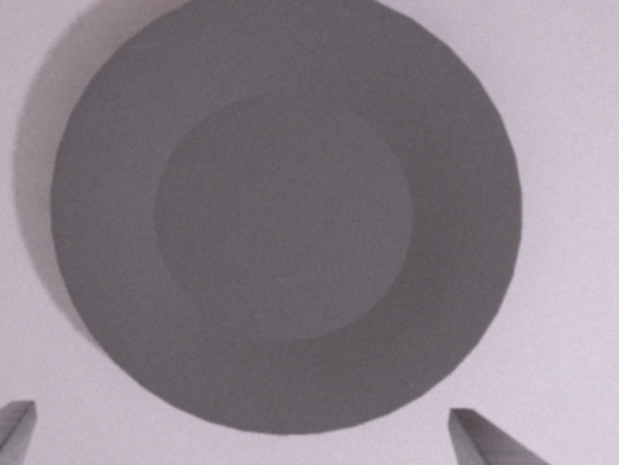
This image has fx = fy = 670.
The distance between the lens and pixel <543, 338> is 34.9 centimetres.
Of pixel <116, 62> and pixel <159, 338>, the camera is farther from pixel <159, 338>.
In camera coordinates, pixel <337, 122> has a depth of 31.1 centimetres.
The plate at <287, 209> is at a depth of 32.4 centimetres.
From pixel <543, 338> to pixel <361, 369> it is 9.3 centimetres.
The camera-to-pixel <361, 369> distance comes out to 34.2 centimetres.
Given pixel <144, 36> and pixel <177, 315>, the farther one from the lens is pixel <177, 315>.
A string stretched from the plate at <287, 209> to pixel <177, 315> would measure 7.9 centimetres.
